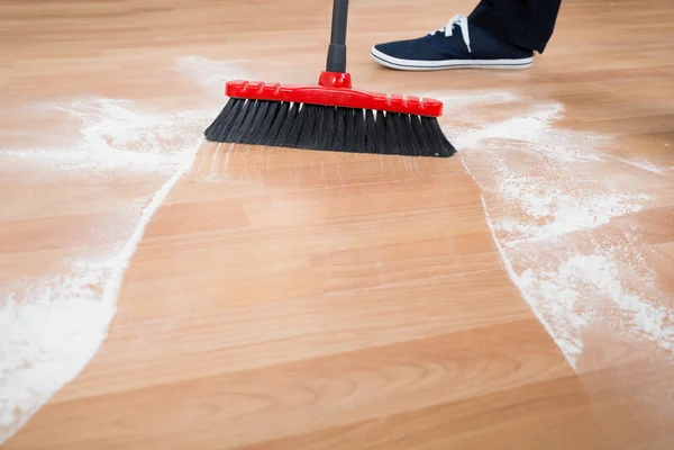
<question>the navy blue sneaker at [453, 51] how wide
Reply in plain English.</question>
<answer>I'd say 0.3 feet.</answer>
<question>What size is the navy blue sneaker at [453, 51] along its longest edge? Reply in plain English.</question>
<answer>My estimate is 0.9 feet.</answer>
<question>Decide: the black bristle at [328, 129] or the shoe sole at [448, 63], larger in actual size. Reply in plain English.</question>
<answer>bigger is the black bristle</answer>
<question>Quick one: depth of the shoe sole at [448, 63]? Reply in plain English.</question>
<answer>Around 5.8 feet.</answer>
